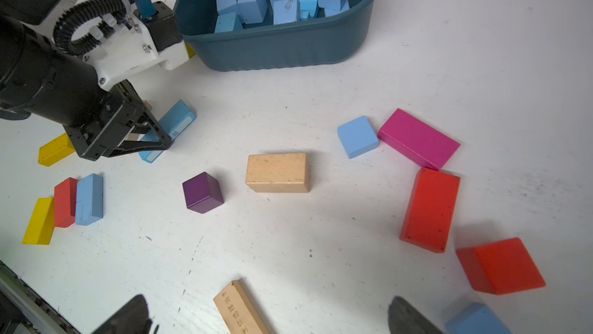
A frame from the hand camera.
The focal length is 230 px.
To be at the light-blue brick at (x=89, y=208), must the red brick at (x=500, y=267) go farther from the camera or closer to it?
Farther
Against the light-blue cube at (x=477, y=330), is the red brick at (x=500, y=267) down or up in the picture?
Up
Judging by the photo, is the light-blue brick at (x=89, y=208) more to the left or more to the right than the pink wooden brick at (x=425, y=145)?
Left
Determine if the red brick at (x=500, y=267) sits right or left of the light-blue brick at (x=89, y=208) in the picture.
Right
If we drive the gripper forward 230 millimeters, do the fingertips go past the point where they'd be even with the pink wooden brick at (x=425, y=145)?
Yes
